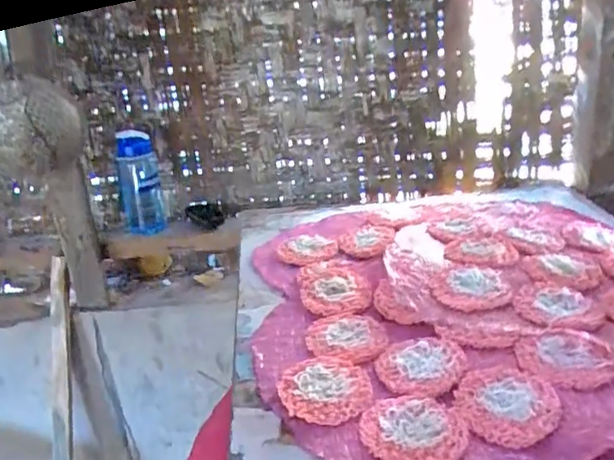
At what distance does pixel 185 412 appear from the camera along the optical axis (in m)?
1.224

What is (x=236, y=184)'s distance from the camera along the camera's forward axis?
1.217 meters

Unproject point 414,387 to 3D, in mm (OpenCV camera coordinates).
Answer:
(94, 138, 517)

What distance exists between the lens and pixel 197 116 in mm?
1175

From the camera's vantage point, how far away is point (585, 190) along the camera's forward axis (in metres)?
1.191

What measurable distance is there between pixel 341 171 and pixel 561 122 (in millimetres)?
427

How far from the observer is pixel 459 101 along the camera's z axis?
1.126 m

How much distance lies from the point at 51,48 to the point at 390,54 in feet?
2.108

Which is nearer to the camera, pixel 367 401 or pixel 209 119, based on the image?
pixel 367 401

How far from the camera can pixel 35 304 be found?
3.739 ft

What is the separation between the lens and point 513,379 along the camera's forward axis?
503 mm

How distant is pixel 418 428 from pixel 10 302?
3.250 ft

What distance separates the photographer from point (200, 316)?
3.717ft

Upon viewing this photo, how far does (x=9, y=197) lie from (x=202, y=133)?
1.365 ft

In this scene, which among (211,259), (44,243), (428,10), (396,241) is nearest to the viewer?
(396,241)

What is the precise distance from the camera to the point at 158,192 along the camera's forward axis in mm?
1177

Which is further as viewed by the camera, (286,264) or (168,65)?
(168,65)

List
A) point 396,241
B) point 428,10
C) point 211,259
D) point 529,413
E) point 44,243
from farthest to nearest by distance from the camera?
1. point 211,259
2. point 44,243
3. point 428,10
4. point 396,241
5. point 529,413

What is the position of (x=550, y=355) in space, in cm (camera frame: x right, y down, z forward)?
(21.5, 11.1, 52.8)

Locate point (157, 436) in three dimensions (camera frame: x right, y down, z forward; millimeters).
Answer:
(-329, 455, 1256)

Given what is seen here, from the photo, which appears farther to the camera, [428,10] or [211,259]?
[211,259]

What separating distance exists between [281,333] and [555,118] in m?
0.796

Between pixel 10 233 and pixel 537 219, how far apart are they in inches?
38.94
